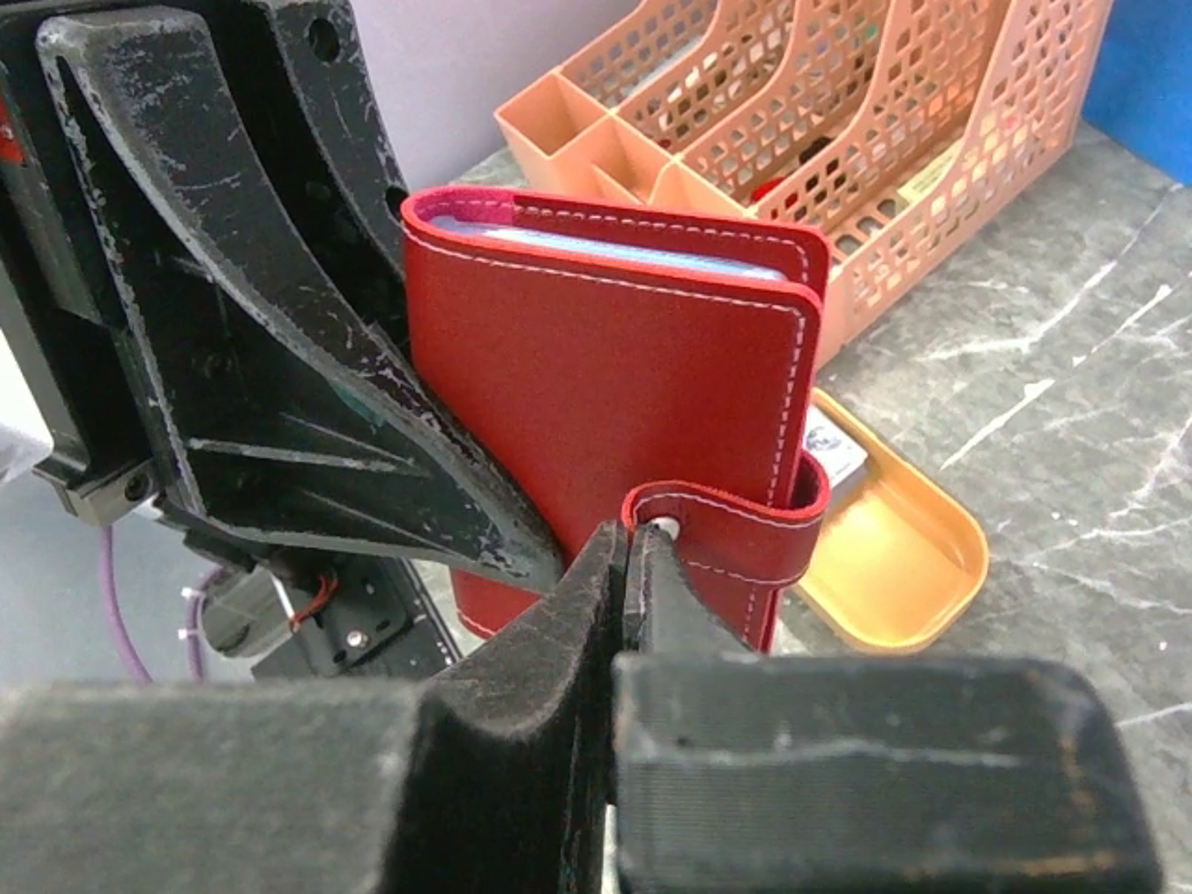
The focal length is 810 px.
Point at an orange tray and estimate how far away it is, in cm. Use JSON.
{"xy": [898, 572], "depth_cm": 50.6}
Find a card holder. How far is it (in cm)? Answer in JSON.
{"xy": [617, 371], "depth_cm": 13.8}
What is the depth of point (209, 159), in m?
0.13
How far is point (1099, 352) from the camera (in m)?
0.55
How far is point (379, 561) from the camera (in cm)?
58.1
